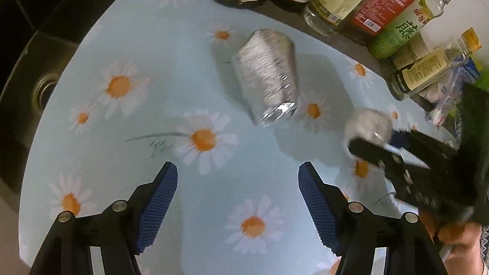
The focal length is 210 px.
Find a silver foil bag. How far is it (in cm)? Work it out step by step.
Location: (265, 64)
Endpoints: (240, 84), (296, 67)
Size in pixels = sqrt((296 - 240)^2 + (84 - 67)^2) = 59 px
True size: about 5.5 cm
Depth = focal length * true size / size in pixels = 210 * 5.5 / 59 = 19.6 cm
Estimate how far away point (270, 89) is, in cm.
17.3
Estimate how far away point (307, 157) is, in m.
0.217
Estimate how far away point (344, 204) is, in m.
0.077
